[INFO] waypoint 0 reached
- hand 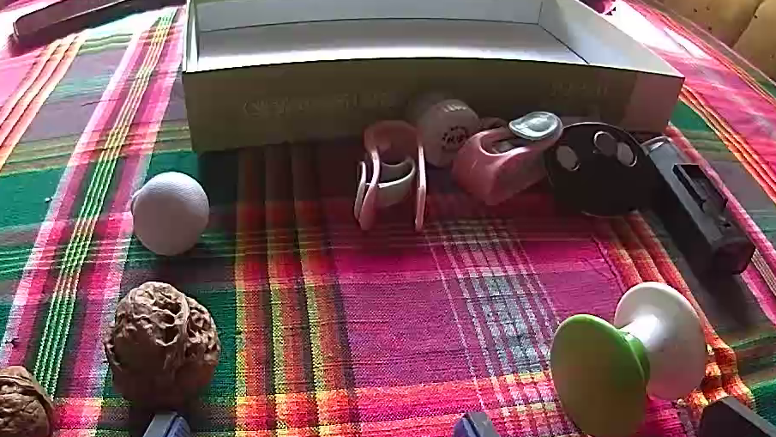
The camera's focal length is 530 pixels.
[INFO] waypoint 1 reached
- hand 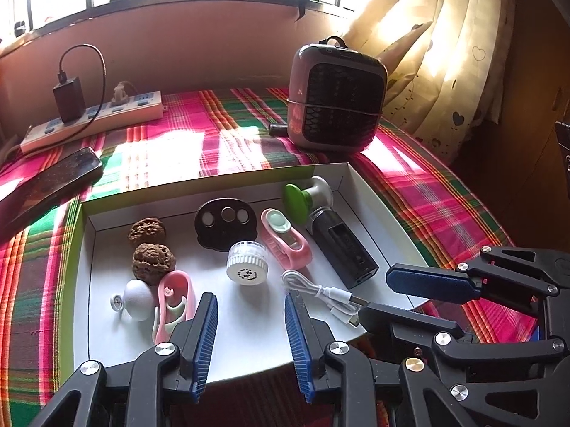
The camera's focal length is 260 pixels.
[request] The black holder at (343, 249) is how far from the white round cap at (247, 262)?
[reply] 3 in
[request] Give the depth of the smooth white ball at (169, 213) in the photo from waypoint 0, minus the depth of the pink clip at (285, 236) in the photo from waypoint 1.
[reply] -1 in
